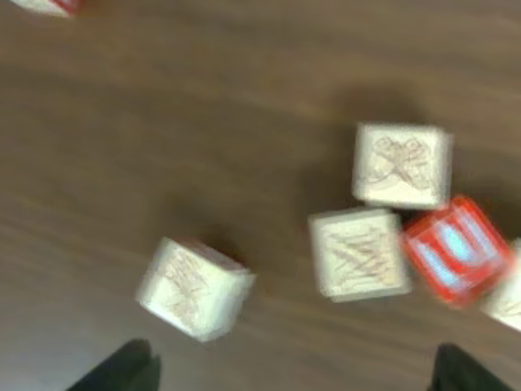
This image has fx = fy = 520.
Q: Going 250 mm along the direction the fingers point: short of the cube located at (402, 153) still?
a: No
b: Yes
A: a
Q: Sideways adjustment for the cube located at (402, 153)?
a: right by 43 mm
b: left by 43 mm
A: a
